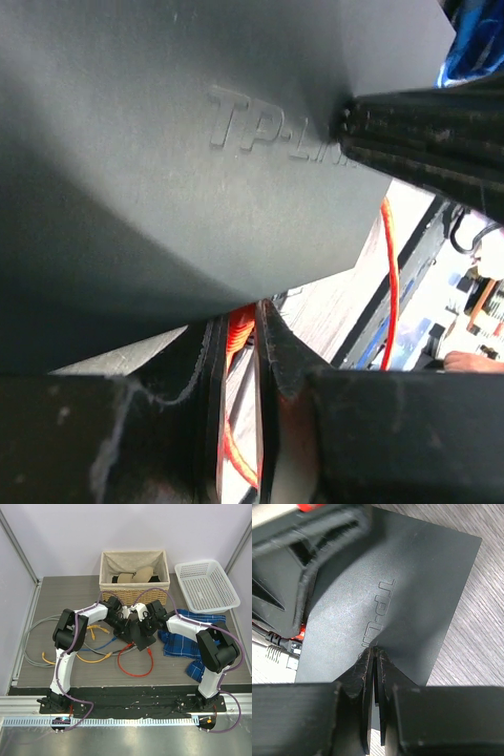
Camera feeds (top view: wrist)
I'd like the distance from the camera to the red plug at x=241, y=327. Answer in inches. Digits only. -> 5.5
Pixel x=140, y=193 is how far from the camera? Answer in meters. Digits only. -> 0.069
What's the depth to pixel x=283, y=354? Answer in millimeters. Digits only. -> 91
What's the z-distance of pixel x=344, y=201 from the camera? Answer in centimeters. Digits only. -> 14.1
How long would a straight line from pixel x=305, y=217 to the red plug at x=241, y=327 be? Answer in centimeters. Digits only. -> 4.5
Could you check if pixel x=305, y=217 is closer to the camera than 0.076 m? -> Nope
